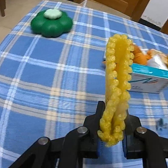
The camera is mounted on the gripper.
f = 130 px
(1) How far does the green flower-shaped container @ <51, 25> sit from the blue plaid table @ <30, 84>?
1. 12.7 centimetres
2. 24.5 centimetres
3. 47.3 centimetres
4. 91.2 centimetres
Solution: 1.
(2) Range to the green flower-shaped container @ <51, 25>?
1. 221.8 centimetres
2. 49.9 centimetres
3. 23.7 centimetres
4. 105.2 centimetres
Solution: 3.
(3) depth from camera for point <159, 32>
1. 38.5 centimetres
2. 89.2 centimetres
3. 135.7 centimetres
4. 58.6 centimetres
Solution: 1.
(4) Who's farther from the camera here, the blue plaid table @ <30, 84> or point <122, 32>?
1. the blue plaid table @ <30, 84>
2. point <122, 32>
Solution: 2.
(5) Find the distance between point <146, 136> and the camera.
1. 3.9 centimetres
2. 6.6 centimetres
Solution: 2.
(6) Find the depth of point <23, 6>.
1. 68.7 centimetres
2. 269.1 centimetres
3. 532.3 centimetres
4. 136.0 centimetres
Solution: 4.
